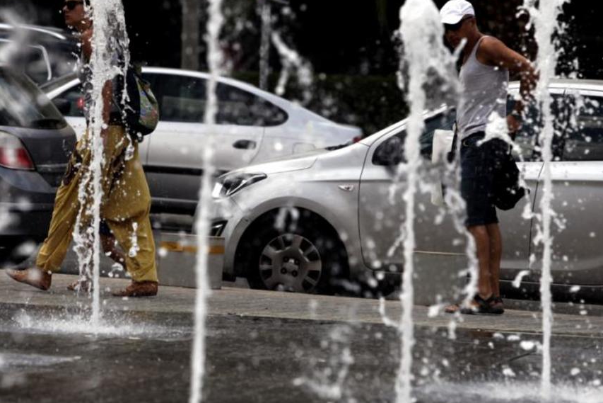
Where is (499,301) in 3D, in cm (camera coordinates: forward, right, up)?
(1803, 114, -57)

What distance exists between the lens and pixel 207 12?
47465mm

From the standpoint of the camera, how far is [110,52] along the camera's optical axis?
58.3ft

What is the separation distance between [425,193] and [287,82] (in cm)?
2138

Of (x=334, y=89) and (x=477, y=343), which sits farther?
(x=334, y=89)

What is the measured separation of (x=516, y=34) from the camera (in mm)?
40317

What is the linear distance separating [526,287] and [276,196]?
1.79 m

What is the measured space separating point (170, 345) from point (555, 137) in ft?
18.4

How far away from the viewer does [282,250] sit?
2055 centimetres

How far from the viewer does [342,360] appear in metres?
14.3

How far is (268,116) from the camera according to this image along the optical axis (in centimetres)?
2941

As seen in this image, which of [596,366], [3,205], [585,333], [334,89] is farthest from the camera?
[334,89]

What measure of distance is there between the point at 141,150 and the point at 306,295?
28.9 feet

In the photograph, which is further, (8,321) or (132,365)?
(8,321)

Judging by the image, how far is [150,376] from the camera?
12864 mm

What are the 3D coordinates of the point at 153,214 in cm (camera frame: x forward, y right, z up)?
(2881, -137, -12)

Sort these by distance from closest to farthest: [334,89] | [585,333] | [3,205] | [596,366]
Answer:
[596,366]
[585,333]
[3,205]
[334,89]

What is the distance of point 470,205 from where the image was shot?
1792 cm

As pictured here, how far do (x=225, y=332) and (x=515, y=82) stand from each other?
4832 mm

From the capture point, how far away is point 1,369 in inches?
510

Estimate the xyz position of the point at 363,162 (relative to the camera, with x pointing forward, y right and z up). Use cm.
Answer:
(2033, 40, 25)

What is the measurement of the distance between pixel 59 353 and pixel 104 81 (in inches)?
154

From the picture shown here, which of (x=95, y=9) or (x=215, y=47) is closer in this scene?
(x=215, y=47)
